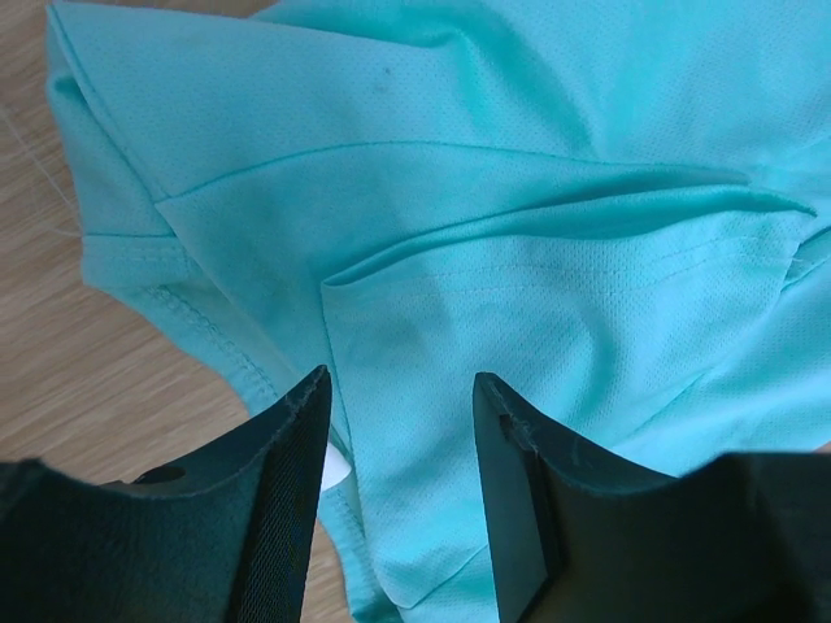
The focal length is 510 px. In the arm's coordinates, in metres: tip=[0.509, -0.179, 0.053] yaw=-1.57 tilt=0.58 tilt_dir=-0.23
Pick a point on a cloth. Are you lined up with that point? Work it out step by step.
Cloth: pixel (566, 197)
Going straight down, the gripper lands at: (394, 345)
Offset right in the picture ≈ 0.056 m
Offset up in the picture ≈ 0.049 m
Picture right, in the arm's axes = (cos(yaw), sin(yaw)) = (cos(-1.57), sin(-1.57)) = (0.001, -1.000)
Picture up, in the arm's axes = (-sin(yaw), cos(yaw)) = (1.000, 0.001)
Move = offset right × picture right + offset up × picture up = 0.056 × (0.001, -1.000) + 0.049 × (1.000, 0.001) = (0.049, -0.056) m
Target = tip + move = (0.509, -0.179) + (0.049, -0.056) = (0.558, -0.235) m
Length of the move = √(0.049² + (-0.056)²) = 0.074 m
Lined up (within 0.02 m)? 0.074 ≥ 0.02, so no
